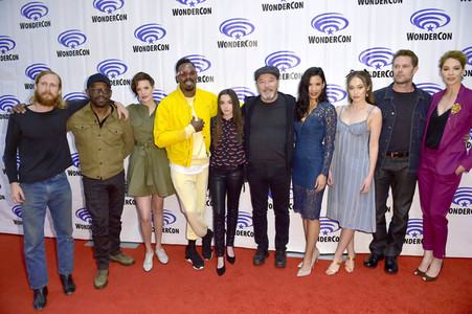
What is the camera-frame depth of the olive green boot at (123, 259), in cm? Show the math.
Edge pixels: (110, 255), (134, 264)
True size parallel to the image plane ≈ 24.9 cm
Apparent size = √((134 - 110)² + (264 - 255)²) = 26 px
Focal length ≈ 310 px
Distance from the camera = focal length · true size / apparent size = 310 · 24.9 / 26 = 296.9 cm
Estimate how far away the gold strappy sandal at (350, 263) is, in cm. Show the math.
Edge pixels: (349, 255), (349, 272)
True size parallel to the image plane ≈ 15.7 cm
Apparent size = 272 - 255 = 17 px
Distance from the camera = focal length · true size / apparent size = 310 · 15.7 / 17 = 286.3 cm
